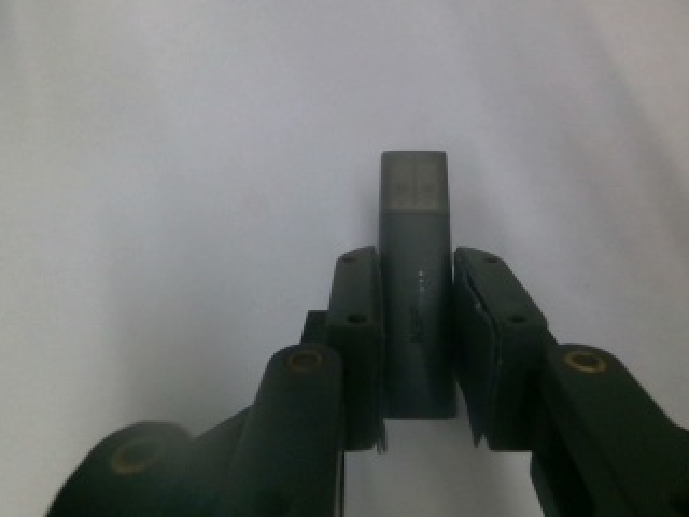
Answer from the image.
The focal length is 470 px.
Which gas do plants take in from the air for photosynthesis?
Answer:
Carbon dioxide
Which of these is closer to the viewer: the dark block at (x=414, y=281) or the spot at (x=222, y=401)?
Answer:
the dark block at (x=414, y=281)
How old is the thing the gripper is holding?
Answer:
I can't tell its age from a photo.
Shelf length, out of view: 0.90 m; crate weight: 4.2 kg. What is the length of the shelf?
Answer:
The shelf is 0.90 m long.
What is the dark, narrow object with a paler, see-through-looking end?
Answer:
It looks like a USB stick or a similar small plug-in device with a cap on its end.
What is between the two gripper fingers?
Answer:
A slim, dark, rectangular device is between the two fingers.
